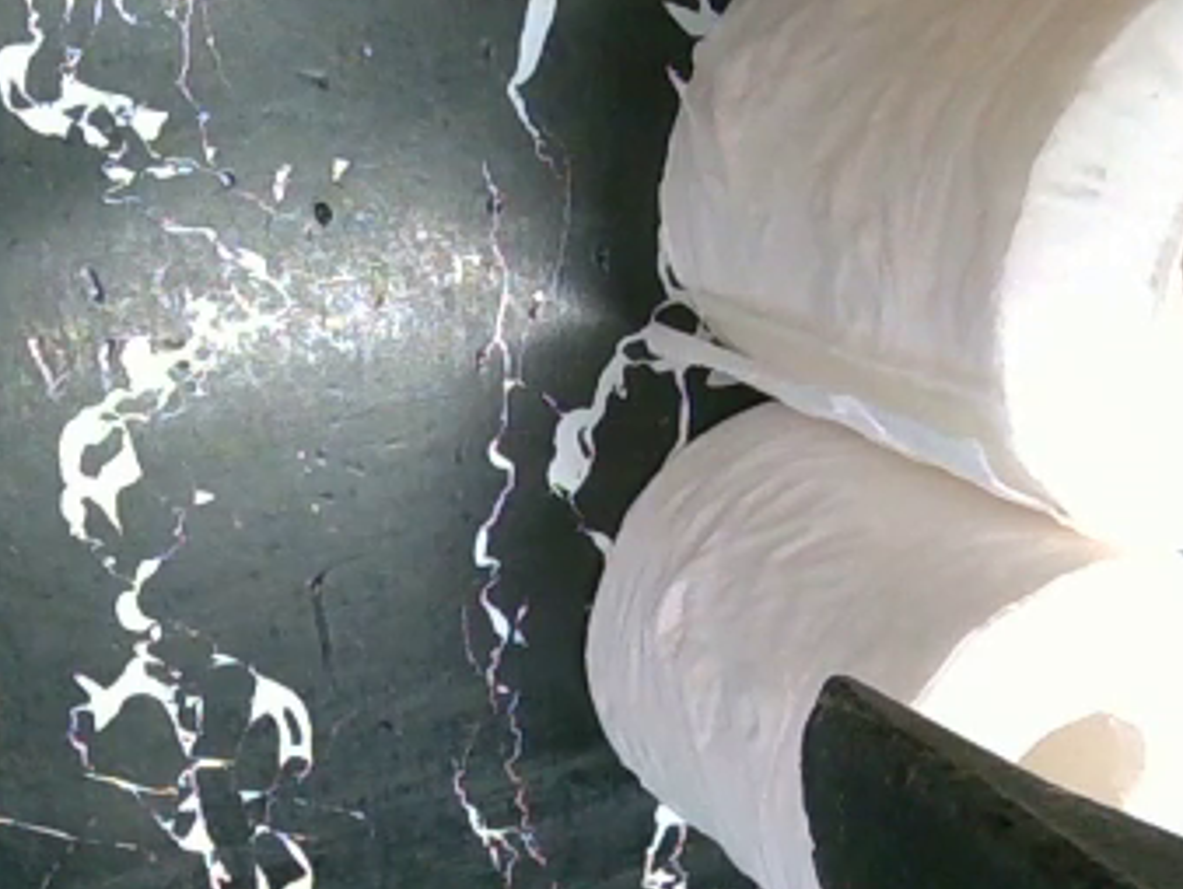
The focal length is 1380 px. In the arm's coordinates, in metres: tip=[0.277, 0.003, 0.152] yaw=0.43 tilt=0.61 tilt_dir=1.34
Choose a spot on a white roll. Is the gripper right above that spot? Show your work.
White roll: pixel (1086, 194)
Going straight down, the gripper lands at: (123, 368)
Offset right in the picture ≈ 0.128 m
Offset up in the picture ≈ 0.041 m
Picture right, in the arm's axes = (cos(yaw), sin(yaw)) = (cos(0.43), sin(0.43)) = (0.909, 0.417)
Picture up, in the arm's axes = (-sin(yaw), cos(yaw)) = (-0.417, 0.909)
Move = offset right × picture right + offset up × picture up = 0.128 × (0.909, 0.417) + 0.041 × (-0.417, 0.909) = (0.099, 0.091) m
Target = tip + move = (0.277, 0.003) + (0.099, 0.091) = (0.376, 0.094) m
Distance to move = √(0.099² + 0.091²) = 0.134 m
Lined up (within 0.02 m)? 0.134 ≥ 0.02, so no
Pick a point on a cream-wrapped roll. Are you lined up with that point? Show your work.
Cream-wrapped roll: pixel (792, 554)
Going straight down, the gripper lands at: (123, 368)
Offset right in the picture ≈ 0.123 m
Offset up in the picture ≈ -0.039 m
Picture right, in the arm's axes = (cos(yaw), sin(yaw)) = (cos(0.43), sin(0.43)) = (0.909, 0.417)
Picture up, in the arm's axes = (-sin(yaw), cos(yaw)) = (-0.417, 0.909)
Move = offset right × picture right + offset up × picture up = 0.123 × (0.909, 0.417) + (-0.039) × (-0.417, 0.909) = (0.128, 0.016) m
Target = tip + move = (0.277, 0.003) + (0.128, 0.016) = (0.405, 0.019) m
Distance to move = √(0.128² + 0.016²) = 0.129 m
Lined up (within 0.02 m)? 0.129 ≥ 0.02, so no
